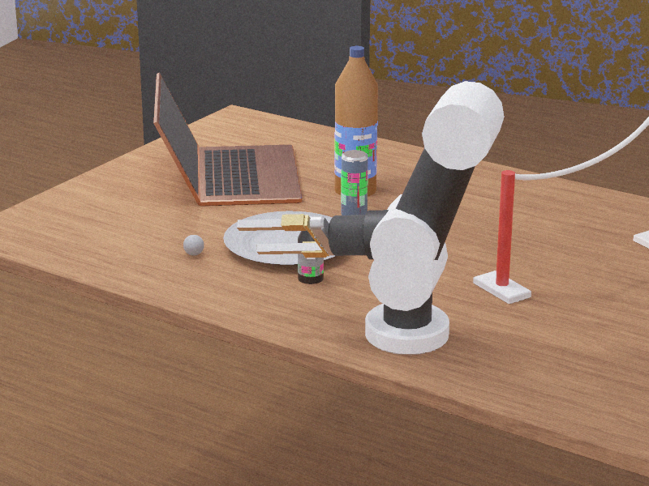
### The bottle located at 356,116 vs the surface at 437,181: how much deeper into the scene is the first? Tell me briefly.
Close to 2.2 ft.

### Which object, the surface at 414,263 or the can located at 354,183, has more distance to the camera? Answer in a sentence.
It's the can located at 354,183.

### Judging from the image, how far is the laptop located at 225,164 from the can located at 354,183? Answer in a sentence.
They're about 1.3 ft apart.

### Camera-to-ball located at 193,245 range? Tell me briefly.
Looks like 9.4 ft.

### How far away does the surface at 467,371 sit from the point where this was shot? Tell me briefly.
Estimated at 8.1 ft.

### Distance from the ball located at 193,245 to the surface at 341,331? Tell me briefly.
About 1.3 ft apart.

